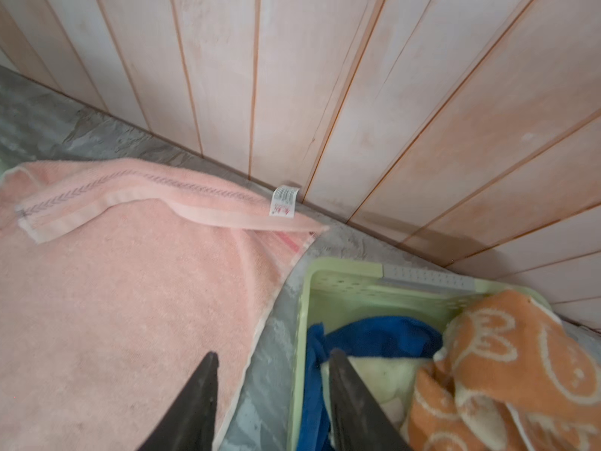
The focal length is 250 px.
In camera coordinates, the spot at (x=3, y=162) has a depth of 26.3 cm.
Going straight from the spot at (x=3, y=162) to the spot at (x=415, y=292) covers 47.8 cm.
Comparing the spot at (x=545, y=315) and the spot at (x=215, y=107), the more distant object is the spot at (x=215, y=107).
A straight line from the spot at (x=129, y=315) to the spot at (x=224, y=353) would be 10.2 cm long.
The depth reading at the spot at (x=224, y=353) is 24.5 cm.
